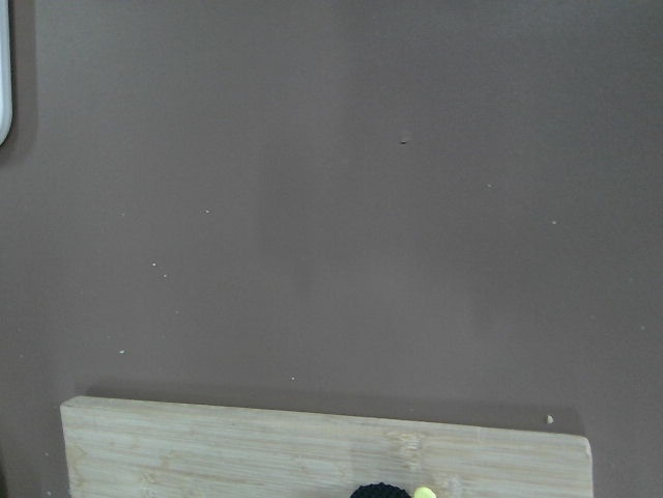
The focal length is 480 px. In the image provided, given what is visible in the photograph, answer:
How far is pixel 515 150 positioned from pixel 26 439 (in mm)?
413

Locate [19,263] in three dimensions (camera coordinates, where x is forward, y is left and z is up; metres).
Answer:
(0.367, 0.241, -0.012)

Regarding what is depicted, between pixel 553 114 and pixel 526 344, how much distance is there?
0.373 feet

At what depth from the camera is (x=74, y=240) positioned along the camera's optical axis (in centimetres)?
34.5

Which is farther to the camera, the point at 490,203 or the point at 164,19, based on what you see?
the point at 164,19

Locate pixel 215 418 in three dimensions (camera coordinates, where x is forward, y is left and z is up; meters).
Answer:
(0.291, 0.071, -0.104)

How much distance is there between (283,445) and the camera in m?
0.28

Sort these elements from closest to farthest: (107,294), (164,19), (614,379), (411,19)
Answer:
1. (614,379)
2. (411,19)
3. (164,19)
4. (107,294)

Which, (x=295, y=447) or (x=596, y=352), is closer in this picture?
(x=596, y=352)

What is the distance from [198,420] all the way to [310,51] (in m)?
0.23

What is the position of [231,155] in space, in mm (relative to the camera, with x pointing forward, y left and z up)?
(294, 62, 57)

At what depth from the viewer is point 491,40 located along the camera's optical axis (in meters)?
0.24

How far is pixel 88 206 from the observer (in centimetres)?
33.8

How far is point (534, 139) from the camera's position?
9.20 inches

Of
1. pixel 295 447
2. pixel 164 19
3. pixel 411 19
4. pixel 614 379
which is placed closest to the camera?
pixel 614 379

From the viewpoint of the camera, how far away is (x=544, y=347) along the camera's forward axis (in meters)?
0.24

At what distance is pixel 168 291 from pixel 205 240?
0.05m

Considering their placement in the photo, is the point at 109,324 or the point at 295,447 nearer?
the point at 295,447

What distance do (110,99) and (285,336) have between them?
0.20m

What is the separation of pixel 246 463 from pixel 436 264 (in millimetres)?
163

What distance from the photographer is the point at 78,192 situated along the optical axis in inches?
13.37

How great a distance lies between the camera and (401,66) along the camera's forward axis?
254 millimetres

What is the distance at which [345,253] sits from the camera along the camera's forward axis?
0.27 meters
